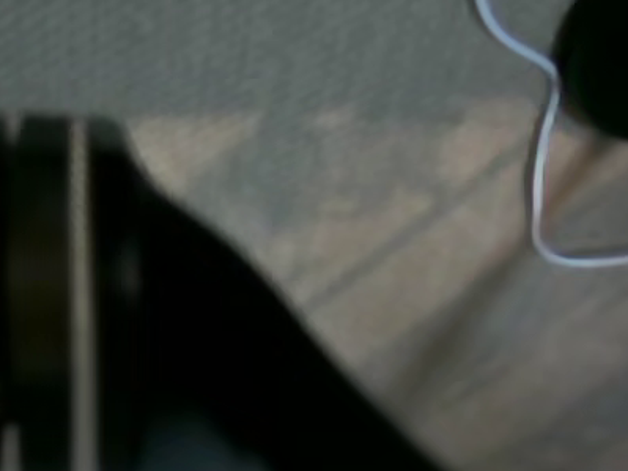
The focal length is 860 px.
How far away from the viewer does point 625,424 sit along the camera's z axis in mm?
1055

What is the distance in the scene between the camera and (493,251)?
816 mm

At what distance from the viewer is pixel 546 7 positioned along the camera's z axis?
0.662 m

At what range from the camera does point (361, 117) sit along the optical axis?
0.679 meters

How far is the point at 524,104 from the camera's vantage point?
71.7cm

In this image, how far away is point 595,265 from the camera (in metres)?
0.859

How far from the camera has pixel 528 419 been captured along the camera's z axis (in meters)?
1.001

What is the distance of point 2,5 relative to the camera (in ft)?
1.746
